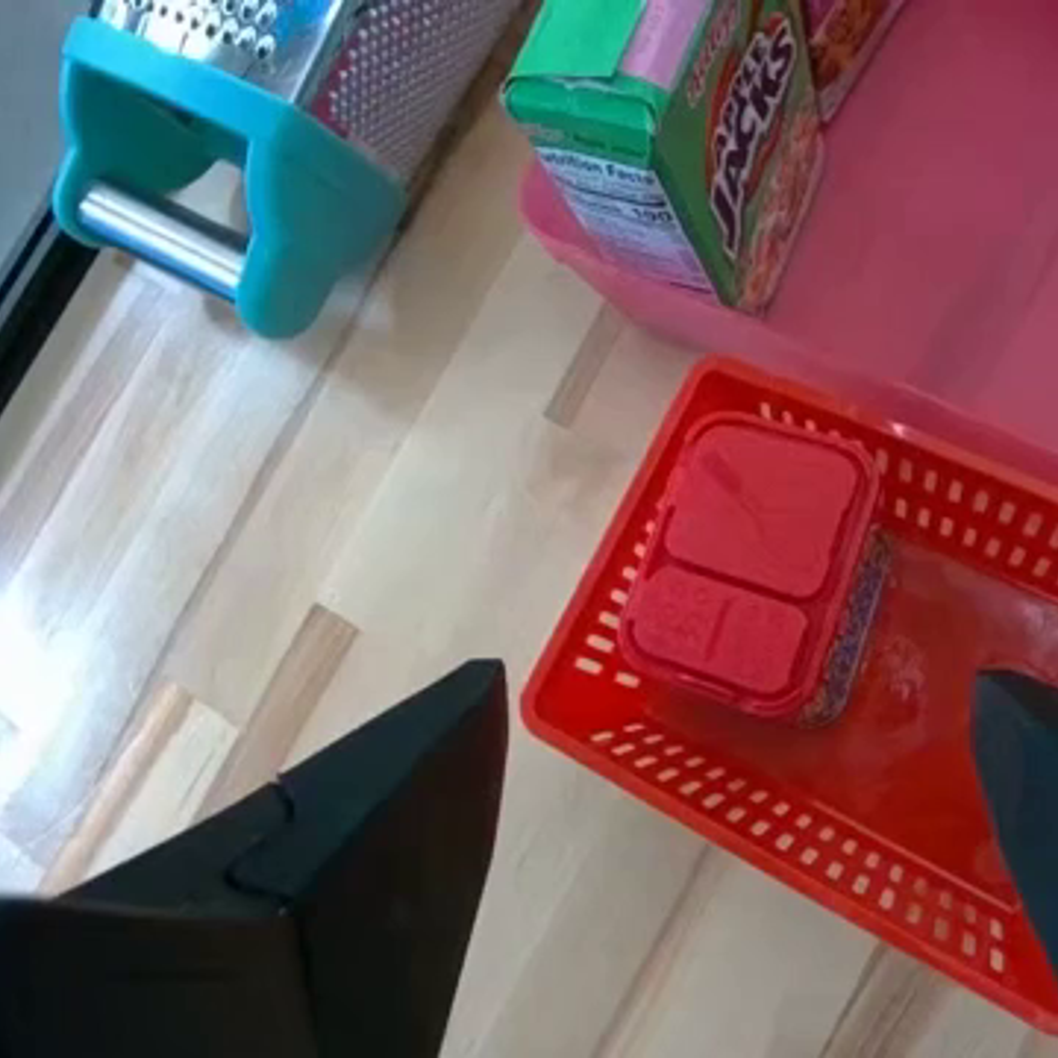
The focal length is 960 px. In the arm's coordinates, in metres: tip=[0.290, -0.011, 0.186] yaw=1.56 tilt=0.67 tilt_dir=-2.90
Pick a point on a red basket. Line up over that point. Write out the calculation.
Red basket: at (844, 803)
Where the gripper would land: (812, 779)
Error right in the image ~ 0.009 m
Error up in the image ~ -0.007 m
Image right, in the arm's axes = (cos(yaw), sin(yaw)) = (cos(1.56), sin(1.56)) = (0.011, 1.000)
Image up, in the arm's axes = (-sin(yaw), cos(yaw)) = (-1.000, 0.011)
Move = error right * image right + error up * image up = 0.009 * (0.011, 1.000) + (-0.007) * (-1.000, 0.011) = (0.007, 0.009) m
Target = tip + move = (0.290, -0.011) + (0.007, 0.009) = (0.297, -0.002) m
Distance to move = sqrt(0.007**2 + 0.009**2) = 0.011 m
Lined up before the move (within 0.02 m)? 0.011 < 0.02, so yes
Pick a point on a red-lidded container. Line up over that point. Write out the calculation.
Red-lidded container: at (768, 504)
Where the gripper would land: (812, 779)
Error right in the image ~ -0.004 m
Error up in the image ~ 0.057 m
Image right, in the arm's axes = (cos(yaw), sin(yaw)) = (cos(1.56), sin(1.56)) = (0.011, 1.000)
Image up, in the arm's axes = (-sin(yaw), cos(yaw)) = (-1.000, 0.011)
Move = error right * image right + error up * image up = -0.004 * (0.011, 1.000) + 0.057 * (-1.000, 0.011) = (-0.057, -0.003) m
Target = tip + move = (0.290, -0.011) + (-0.057, -0.003) = (0.233, -0.014) m
Distance to move = sqrt((-0.057)**2 + (-0.003)**2) = 0.057 m
Lined up before the move (within 0.02 m)? 0.057 >= 0.02, so no
